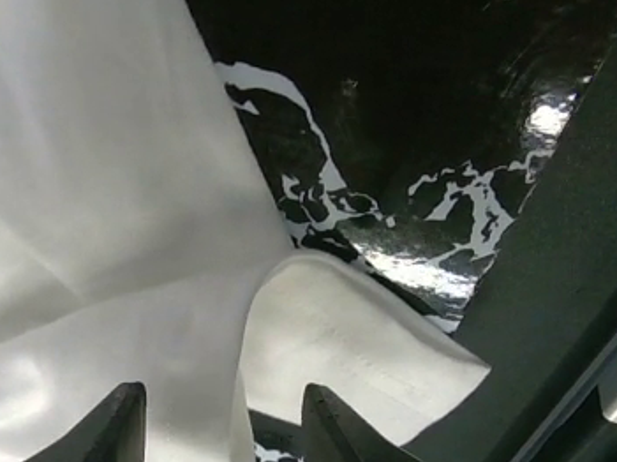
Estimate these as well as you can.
Tell which is farther away: the surface at (62,448) or the surface at (501,73).
surface at (501,73)

In three-dimensional space, how far apart are the surface at (501,73) and the surface at (7,76) (cm)? Leave out the unit.
10.0

Work out how far the surface at (62,448) is from the surface at (178,380). Use cm. Leave out the unit.
5.6

Is the surface at (113,357) nearer the camera than the surface at (2,9) is?
no

What's the depth to the surface at (178,380) (cm)? Leave out the unit.
15.6

